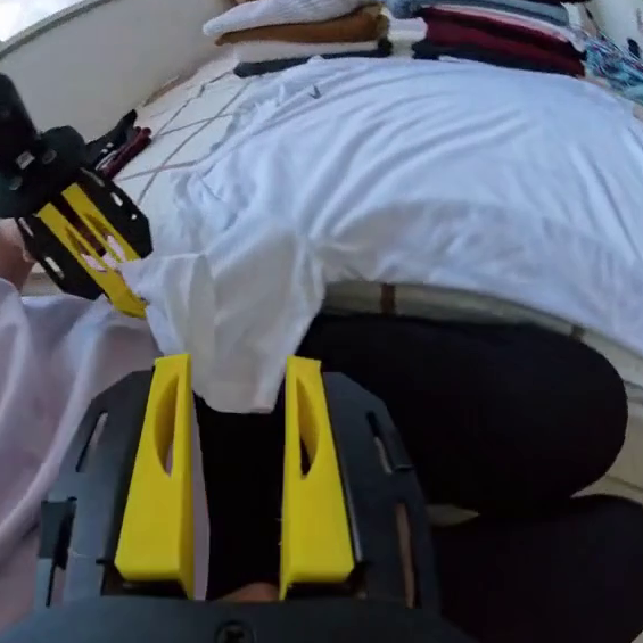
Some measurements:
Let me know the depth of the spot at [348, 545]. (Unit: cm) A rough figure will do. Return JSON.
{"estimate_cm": 6}
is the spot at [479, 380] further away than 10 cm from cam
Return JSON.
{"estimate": true}
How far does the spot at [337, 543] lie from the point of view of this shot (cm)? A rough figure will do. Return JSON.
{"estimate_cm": 6}
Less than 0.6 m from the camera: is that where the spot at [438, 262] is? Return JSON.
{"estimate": true}
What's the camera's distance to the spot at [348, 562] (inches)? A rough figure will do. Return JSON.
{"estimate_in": 2}
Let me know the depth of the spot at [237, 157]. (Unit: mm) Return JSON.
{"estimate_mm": 366}
